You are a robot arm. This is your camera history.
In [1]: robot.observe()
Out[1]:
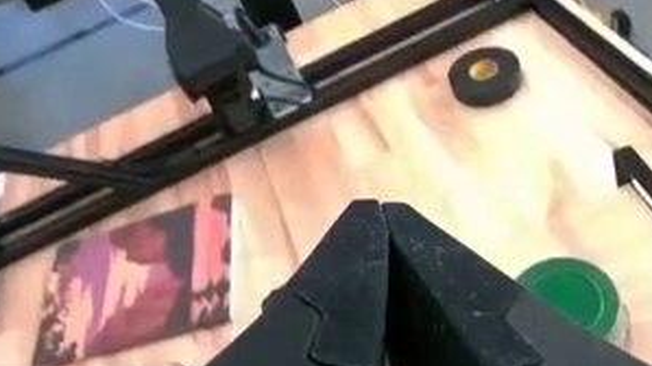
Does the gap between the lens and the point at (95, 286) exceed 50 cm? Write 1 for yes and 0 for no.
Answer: 1
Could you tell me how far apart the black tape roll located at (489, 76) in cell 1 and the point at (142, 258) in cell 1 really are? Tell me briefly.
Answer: Roughly 41.7 cm in a straight line.
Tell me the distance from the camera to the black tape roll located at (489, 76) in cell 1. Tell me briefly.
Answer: Somewhere near 75.3 cm.
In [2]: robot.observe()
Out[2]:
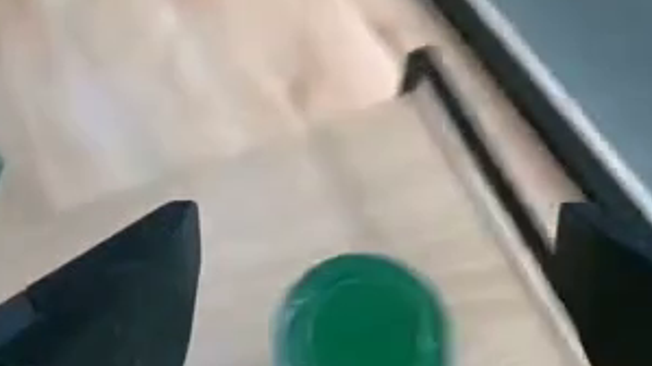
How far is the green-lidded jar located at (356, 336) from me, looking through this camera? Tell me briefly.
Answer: Around 17.9 cm.
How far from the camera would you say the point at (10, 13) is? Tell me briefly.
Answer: About 53.5 cm.
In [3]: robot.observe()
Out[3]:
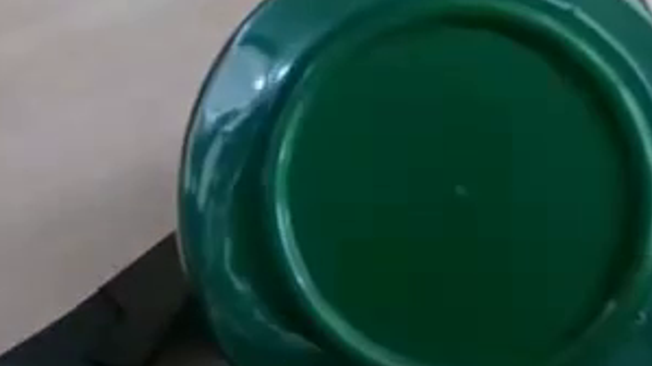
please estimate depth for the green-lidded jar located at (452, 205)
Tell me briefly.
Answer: 6.2 cm from the camera.
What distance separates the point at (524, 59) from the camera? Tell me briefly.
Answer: Close to 6.2 cm.
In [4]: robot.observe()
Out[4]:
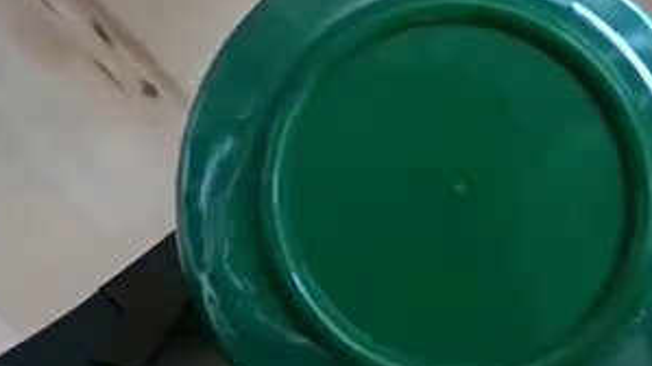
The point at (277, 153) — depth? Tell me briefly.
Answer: The depth is 6.4 cm.
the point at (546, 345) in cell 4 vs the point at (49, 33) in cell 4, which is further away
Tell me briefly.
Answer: the point at (49, 33) in cell 4
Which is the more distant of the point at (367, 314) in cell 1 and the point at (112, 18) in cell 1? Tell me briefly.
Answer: The point at (112, 18) in cell 1 is deeper.
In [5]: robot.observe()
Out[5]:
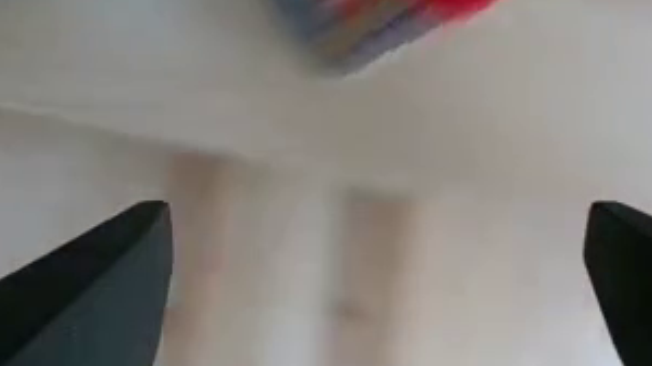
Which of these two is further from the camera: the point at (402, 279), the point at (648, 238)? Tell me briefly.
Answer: The point at (402, 279) is farther.
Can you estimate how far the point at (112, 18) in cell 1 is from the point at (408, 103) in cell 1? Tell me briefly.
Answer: 241.8 cm or so.
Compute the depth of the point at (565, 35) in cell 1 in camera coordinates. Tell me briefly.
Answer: Its depth is about 77.2 cm.
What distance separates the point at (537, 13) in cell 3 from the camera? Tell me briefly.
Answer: I'd estimate 6.1 cm.
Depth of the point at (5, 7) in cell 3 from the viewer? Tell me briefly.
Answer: Estimated at 15.7 cm.
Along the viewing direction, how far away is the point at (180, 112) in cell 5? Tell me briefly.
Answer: That's 19.7 cm.
